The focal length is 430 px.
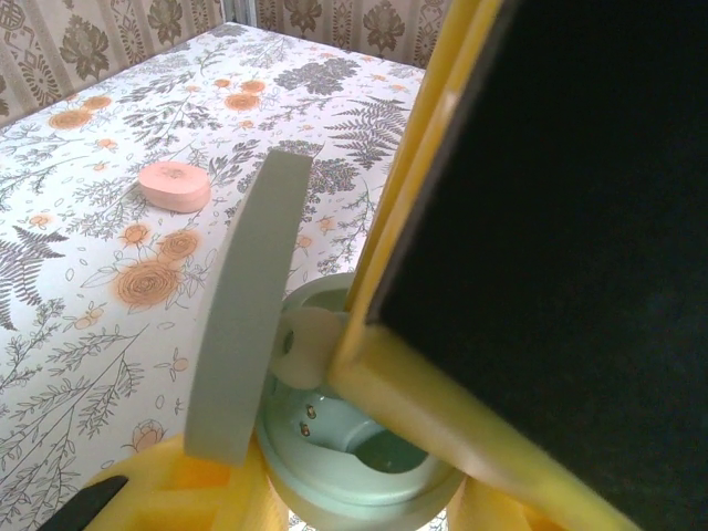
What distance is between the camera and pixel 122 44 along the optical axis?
568mm

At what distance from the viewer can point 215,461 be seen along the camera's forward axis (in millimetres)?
63

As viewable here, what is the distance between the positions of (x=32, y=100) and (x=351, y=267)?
44.1 centimetres

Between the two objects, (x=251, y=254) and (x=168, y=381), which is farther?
(x=168, y=381)

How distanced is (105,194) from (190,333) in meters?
0.180

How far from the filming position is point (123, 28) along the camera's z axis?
562mm

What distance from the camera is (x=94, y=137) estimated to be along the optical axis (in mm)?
435

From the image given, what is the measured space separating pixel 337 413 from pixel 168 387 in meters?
0.220

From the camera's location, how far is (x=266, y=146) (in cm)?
44.5

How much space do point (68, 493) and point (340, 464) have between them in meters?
0.227

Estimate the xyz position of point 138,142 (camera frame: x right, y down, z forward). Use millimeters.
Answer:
(-222, -126, 435)

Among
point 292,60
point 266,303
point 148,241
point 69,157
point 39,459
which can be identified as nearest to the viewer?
point 266,303

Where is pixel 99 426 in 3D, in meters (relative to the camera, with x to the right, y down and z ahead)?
(-0.146, 0.090, 0.241)

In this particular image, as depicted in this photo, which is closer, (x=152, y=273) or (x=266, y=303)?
(x=266, y=303)

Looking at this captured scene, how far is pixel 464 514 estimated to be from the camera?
2.65 inches

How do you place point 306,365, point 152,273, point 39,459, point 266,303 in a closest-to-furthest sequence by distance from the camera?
point 266,303, point 306,365, point 39,459, point 152,273

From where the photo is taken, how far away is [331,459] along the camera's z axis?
0.214 ft

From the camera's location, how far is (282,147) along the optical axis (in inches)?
17.53

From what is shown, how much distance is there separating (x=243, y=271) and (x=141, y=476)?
35mm

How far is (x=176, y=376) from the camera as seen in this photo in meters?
0.265

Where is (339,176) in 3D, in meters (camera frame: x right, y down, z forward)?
(-0.018, -0.087, 0.418)

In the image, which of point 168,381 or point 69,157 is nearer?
point 168,381

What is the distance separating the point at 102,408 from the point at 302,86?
0.436 m
